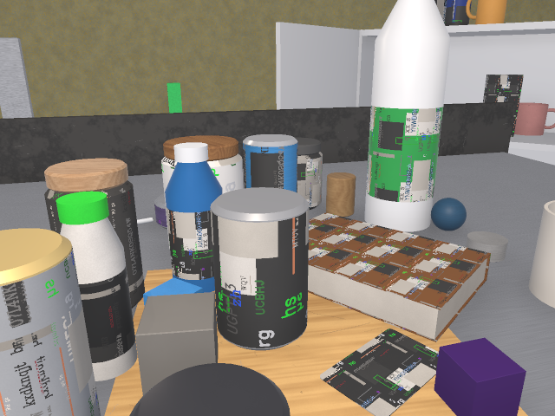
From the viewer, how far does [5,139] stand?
2.553 ft

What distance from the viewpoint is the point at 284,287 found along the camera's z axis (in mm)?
315

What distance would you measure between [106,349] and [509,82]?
1.317 metres

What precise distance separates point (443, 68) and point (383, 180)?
0.148m

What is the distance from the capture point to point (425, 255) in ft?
1.384

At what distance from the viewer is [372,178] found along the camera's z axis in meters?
0.566

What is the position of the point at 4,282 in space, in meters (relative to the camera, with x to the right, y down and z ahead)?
(-0.117, 0.032, 0.188)

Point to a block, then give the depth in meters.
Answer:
(175, 335), 0.273 meters

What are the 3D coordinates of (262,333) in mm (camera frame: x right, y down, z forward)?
(-11, 92, 322)

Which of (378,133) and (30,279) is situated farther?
(378,133)

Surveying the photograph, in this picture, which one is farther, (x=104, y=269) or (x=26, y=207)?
(x=26, y=207)

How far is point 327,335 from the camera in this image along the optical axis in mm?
348

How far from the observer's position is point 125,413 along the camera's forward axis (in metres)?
0.272

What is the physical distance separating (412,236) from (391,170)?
106mm

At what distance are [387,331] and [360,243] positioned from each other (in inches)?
4.63

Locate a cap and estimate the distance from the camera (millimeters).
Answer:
[488,243], 472 millimeters

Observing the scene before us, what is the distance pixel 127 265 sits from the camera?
0.369 metres

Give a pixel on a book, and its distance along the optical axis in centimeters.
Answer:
[393,274], 38.4 centimeters

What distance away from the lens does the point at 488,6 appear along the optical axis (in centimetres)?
117.2

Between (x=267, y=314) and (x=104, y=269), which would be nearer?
(x=104, y=269)
